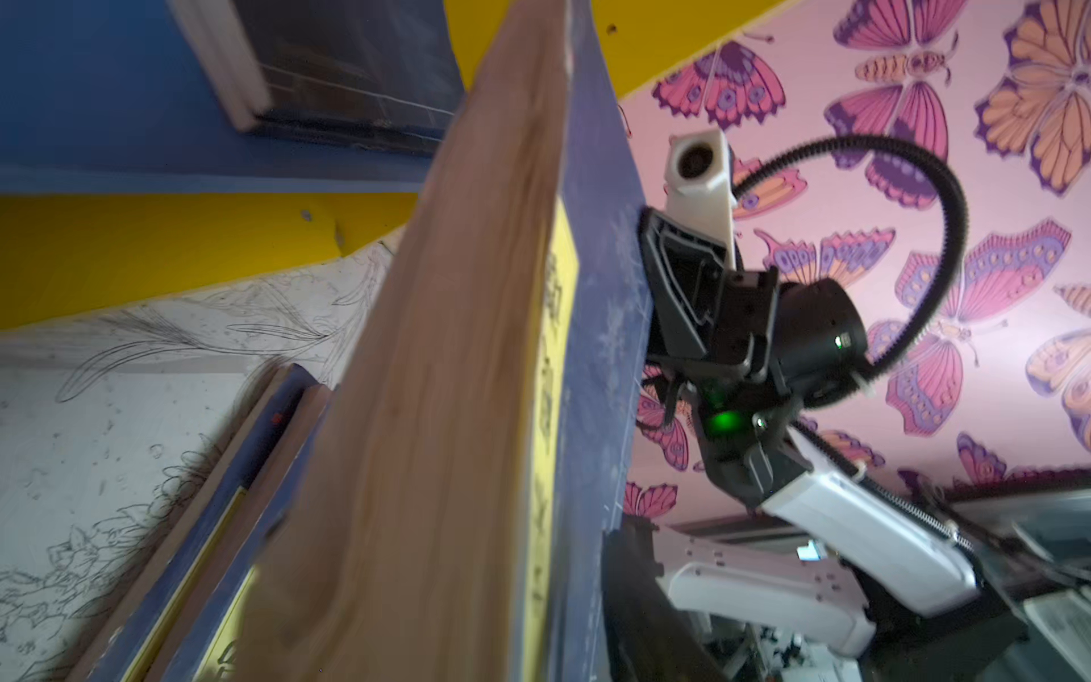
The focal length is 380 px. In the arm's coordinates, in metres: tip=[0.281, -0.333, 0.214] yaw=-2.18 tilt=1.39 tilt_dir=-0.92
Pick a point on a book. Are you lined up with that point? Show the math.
Book: at (331, 72)
Where the gripper would land, going straight down: (137, 623)
Gap right in the image ≈ -0.087 m (as if seen from straight overhead; perspective puts the point's pixel right of the landing spot)
Gap up in the image ≈ 0.147 m
Image right, in the arm's axes = (cos(yaw), sin(yaw)) = (cos(-2.18), sin(-2.18)) = (-0.572, -0.820)
Image up, in the arm's axes = (-sin(yaw), cos(yaw)) = (0.820, -0.572)
Move = gap right × image right + gap up × image up = -0.087 × (-0.572, -0.820) + 0.147 × (0.820, -0.572) = (0.170, -0.013) m
Goal = tip + move = (0.281, -0.333) + (0.170, -0.013) = (0.451, -0.346) m
Length of the move = √(0.170² + (-0.013)²) = 0.170 m
Lined up (within 0.02 m)? 0.170 ≥ 0.02, so no
